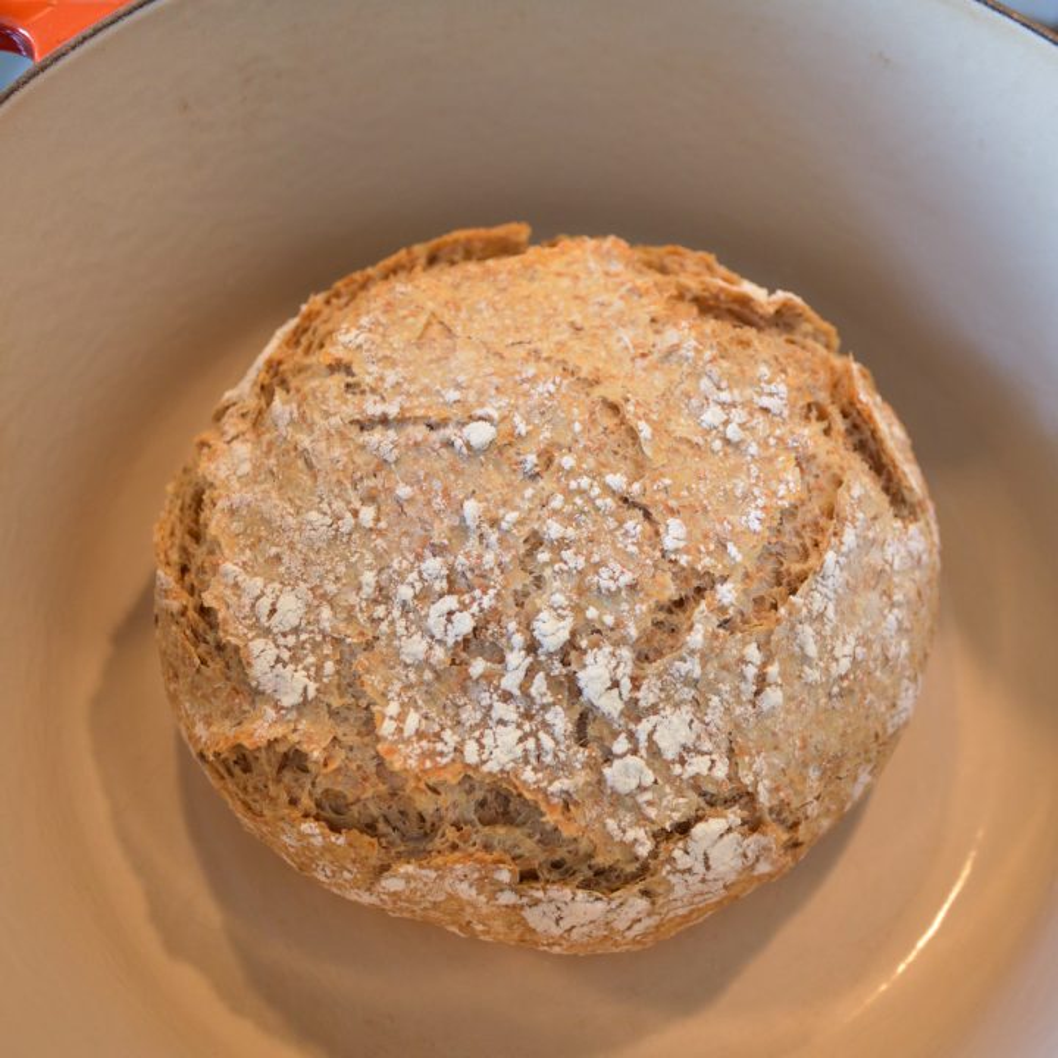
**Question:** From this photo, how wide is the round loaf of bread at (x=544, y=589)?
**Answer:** 19.0 cm.

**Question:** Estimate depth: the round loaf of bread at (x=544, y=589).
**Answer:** 38.5 cm.

